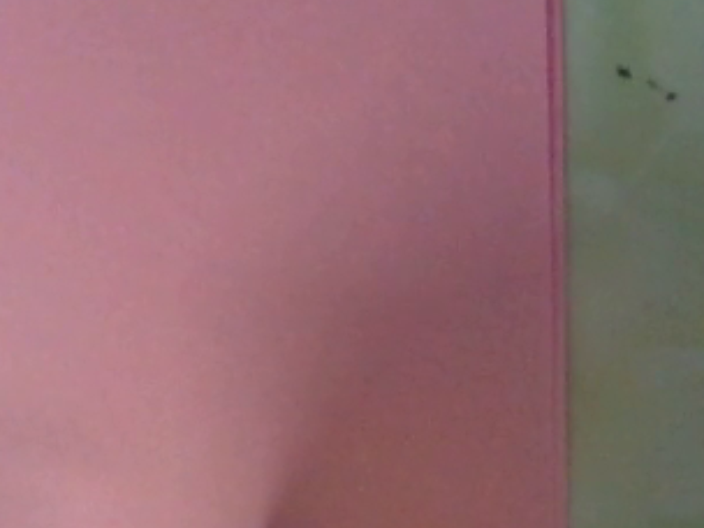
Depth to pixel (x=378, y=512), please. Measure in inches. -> 3.4 in, roughly.
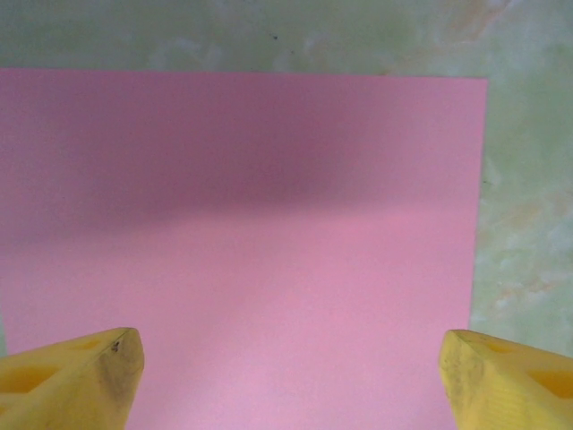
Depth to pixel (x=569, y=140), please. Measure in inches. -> 6.4 in, roughly.
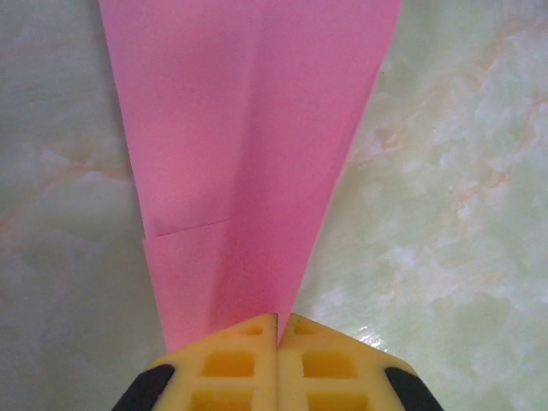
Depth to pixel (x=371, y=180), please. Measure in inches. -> 4.6 in, roughly.
